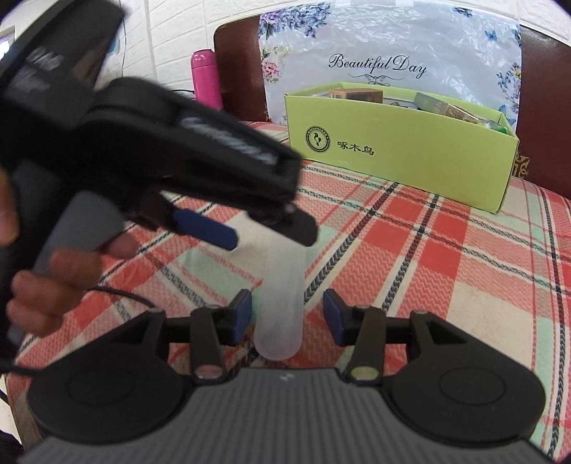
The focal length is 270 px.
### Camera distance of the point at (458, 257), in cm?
Roughly 18.6 centimeters from the viewpoint.

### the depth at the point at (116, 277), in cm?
19.4 centimeters from the camera.

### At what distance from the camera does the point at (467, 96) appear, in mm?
Roughly 288 millimeters.

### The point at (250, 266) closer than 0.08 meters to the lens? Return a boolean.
False

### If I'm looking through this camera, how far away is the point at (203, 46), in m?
0.562 meters, roughly.

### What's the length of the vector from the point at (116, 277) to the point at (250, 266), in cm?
I'd say 12.1 centimeters.

